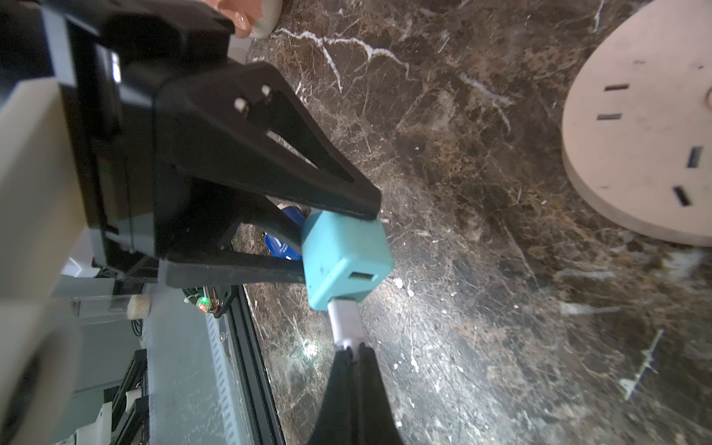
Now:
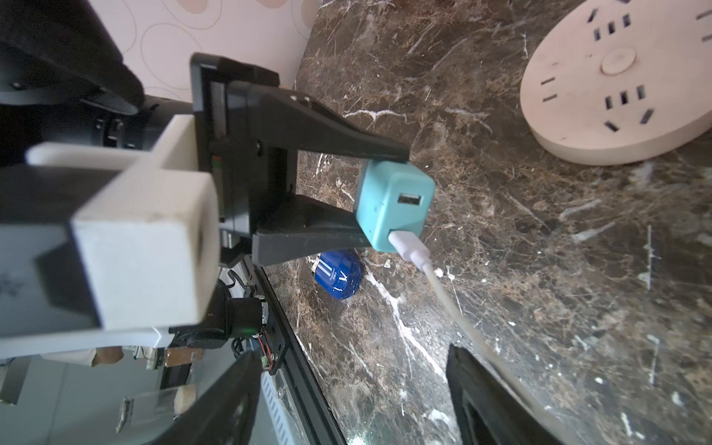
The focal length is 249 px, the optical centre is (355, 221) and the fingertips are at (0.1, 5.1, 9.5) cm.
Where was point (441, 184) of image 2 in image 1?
[428, 178]
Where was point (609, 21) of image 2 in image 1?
out of view
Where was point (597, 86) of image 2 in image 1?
[690, 124]
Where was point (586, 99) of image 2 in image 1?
[663, 139]
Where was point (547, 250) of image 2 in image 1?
[525, 308]
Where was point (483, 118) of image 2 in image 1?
[505, 106]
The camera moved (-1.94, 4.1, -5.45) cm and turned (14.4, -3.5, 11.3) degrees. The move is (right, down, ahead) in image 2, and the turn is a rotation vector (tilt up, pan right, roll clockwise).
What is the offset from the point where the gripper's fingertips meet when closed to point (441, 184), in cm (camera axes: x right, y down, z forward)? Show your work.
In image 1: (428, 178)
Lens distortion: small
Corrected for the turn = (428, 178) rotated by (-14.4, 3.5, -11.3) degrees = (440, 225)
Parallax in y = 225 - 184 = 41 px
Pixels from centre = 225 - 221 = 4 px
Depth = (focal length * move down - pixels from centre * move ahead) / parallax = (249 * 4.1 - 4 * (-5.45)) / 41 = (1020.9 - (-21.8)) / 41 = 1042.7 / 41 = 25.4 cm
Right of the camera ~ 8.8 cm
Down from the camera ~ -3.6 cm
From the fingertips = (right, down, depth) - fingertips = (8.8, -3.6, 25.4) - (0.1, 5.1, 9.5) = (8.7, -8.7, 15.9) cm
Is that point where the fingertips would close? no
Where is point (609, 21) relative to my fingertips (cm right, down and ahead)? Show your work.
In image 1: out of view, so can't triangulate
Estimated depth ~ 15.4 cm
Right of the camera ~ 15.8 cm
Down from the camera ~ -11.6 cm
From the fingertips = (right, down, depth) - fingertips = (15.8, -11.6, 15.4) - (0.1, 5.1, 9.5) = (15.7, -16.7, 5.9) cm
Is that point where the fingertips would close? no
